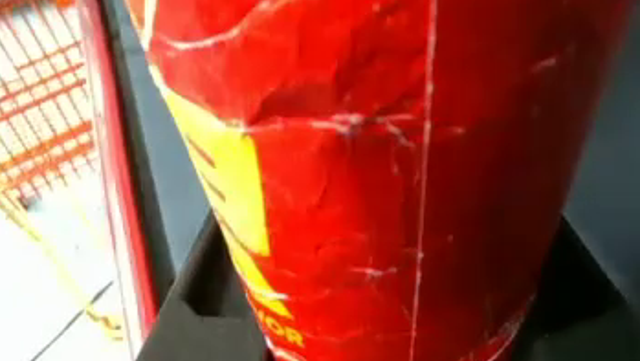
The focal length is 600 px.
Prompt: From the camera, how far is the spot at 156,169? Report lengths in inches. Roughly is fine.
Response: about 10 in

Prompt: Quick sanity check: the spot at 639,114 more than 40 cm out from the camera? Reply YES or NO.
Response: NO

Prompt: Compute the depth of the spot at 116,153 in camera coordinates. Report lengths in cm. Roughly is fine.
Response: about 27 cm

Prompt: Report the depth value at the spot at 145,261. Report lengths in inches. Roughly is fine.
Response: about 9 in

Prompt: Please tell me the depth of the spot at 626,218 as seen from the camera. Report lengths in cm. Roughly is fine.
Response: about 24 cm

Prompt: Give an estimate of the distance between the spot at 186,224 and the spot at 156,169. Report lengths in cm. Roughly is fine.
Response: about 4 cm

